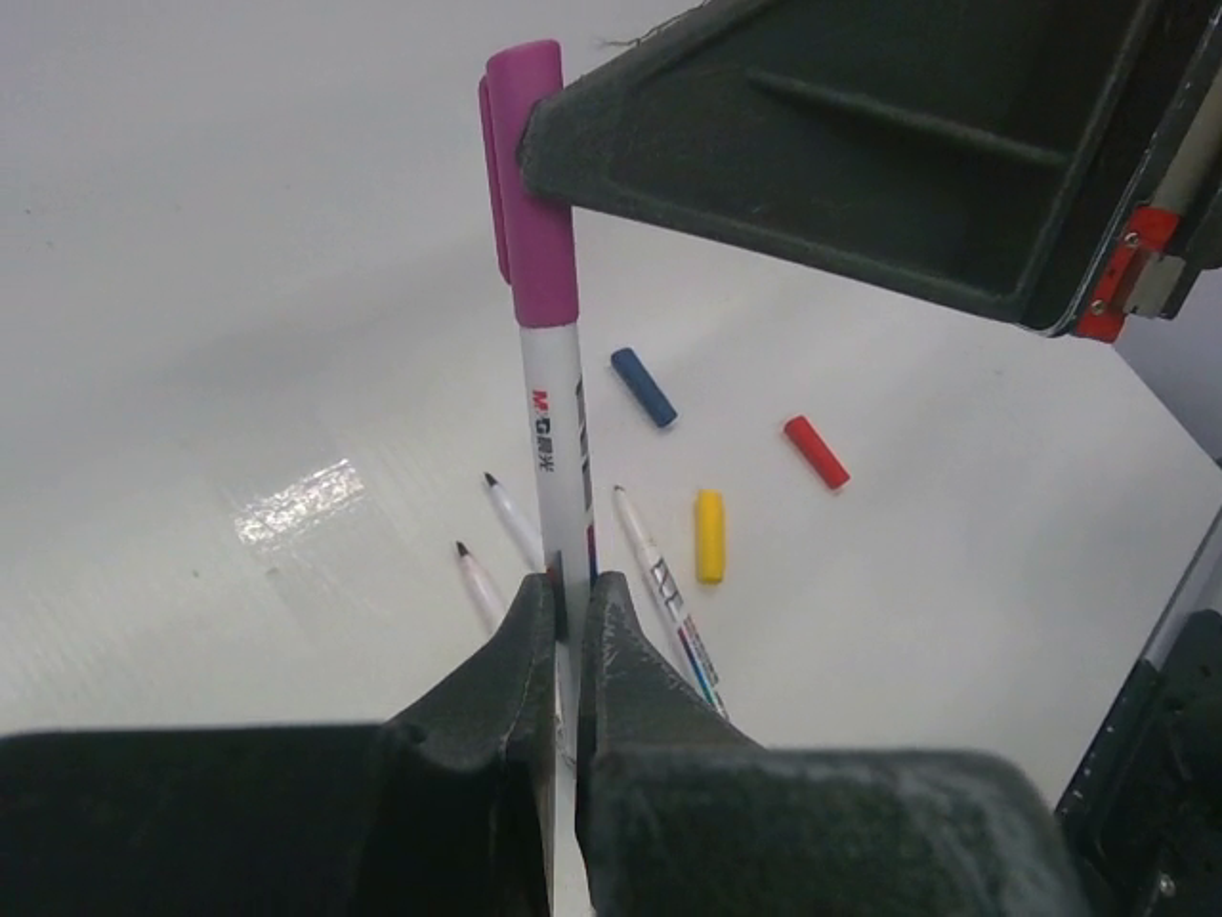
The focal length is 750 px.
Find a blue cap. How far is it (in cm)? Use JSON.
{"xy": [644, 386], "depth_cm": 35.1}
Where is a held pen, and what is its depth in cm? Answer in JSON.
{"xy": [560, 449], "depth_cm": 13.3}
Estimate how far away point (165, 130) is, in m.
0.32
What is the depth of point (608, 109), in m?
0.11
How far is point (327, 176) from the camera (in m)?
0.34
